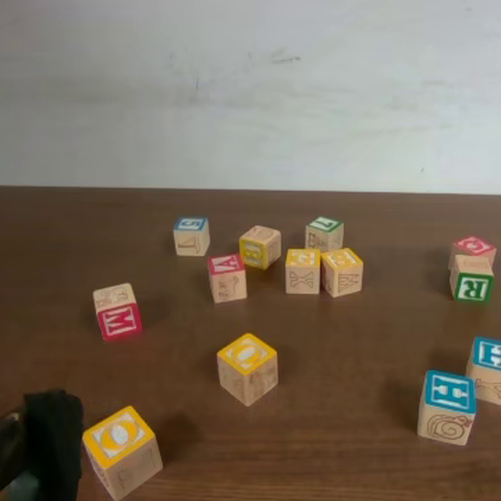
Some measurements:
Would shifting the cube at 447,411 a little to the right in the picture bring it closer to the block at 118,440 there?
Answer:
no
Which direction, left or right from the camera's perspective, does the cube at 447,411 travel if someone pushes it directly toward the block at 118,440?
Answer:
left
